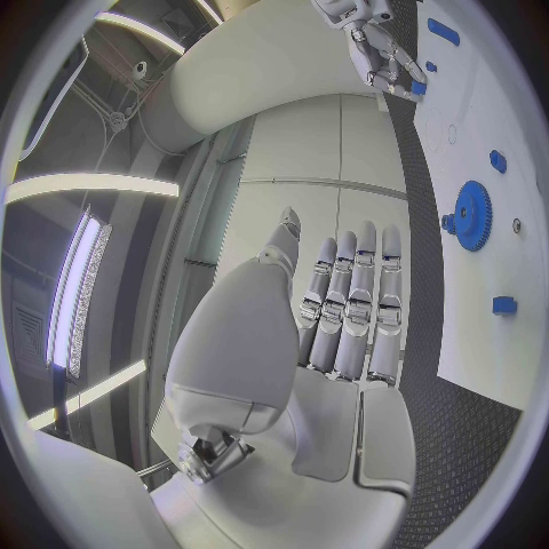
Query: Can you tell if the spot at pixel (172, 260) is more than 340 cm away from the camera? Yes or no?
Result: No.
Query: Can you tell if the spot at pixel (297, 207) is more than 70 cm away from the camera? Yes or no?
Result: Yes.
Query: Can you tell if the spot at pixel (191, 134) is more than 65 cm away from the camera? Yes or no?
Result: Yes.
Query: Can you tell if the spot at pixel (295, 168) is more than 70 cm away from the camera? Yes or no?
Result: Yes.
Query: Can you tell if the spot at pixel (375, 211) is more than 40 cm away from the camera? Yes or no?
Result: Yes.
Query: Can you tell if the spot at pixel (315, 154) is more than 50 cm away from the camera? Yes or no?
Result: Yes.
